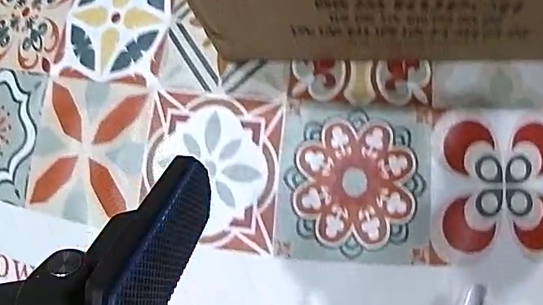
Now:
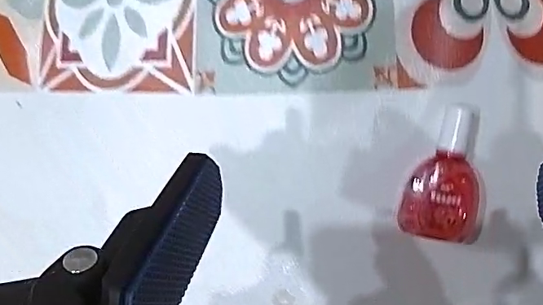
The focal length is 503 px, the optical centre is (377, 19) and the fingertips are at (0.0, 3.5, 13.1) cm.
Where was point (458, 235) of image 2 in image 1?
out of view
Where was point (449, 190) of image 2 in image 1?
out of view
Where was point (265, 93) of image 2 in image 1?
[328, 261]
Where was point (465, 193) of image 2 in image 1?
out of view
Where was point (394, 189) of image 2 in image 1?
out of view
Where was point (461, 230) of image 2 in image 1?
out of view
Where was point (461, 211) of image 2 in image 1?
out of view
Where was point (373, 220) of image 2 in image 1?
out of view
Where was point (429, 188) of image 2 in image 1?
out of view
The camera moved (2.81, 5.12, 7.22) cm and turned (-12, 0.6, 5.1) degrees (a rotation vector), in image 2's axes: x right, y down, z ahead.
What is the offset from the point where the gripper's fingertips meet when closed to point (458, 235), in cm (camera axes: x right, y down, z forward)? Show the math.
Match in image 1: out of view, so can't triangulate
Estimated depth ≈ 19.6 cm
Right of the camera ≈ 3.4 cm
Down from the camera ≈ 9.1 cm
From the fingertips = (right, down, depth) − fingertips = (3.4, 9.1, 19.6) − (0.0, 3.5, 13.1) = (3.4, 5.6, 6.5) cm
If I closed now, would that point be between the fingertips? no
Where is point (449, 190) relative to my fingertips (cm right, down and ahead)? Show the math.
Match in image 1: out of view, so can't triangulate
Estimated depth ≈ 19.8 cm
Right of the camera ≈ 3.0 cm
Down from the camera ≈ 7.1 cm
From the fingertips = (right, down, depth) − fingertips = (3.0, 7.1, 19.8) − (0.0, 3.5, 13.1) = (3.0, 3.6, 6.7) cm
If I closed now, would that point be between the fingertips? no
